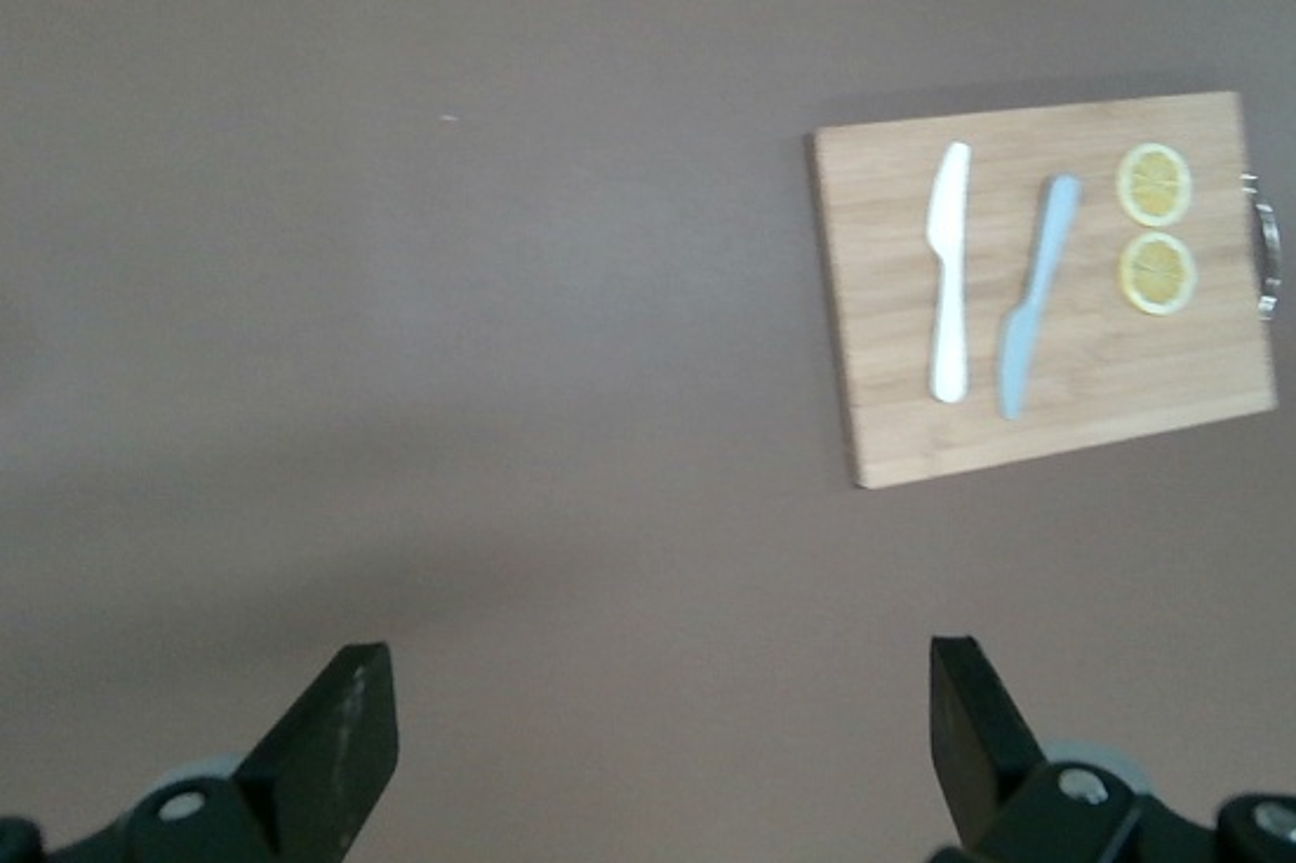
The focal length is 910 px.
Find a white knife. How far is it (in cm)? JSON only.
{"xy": [946, 302], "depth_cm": 61.2}
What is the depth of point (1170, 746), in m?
0.665
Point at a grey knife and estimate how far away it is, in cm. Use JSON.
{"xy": [1019, 344], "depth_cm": 62.5}
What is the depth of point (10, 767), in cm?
49.8
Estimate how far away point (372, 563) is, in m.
0.541
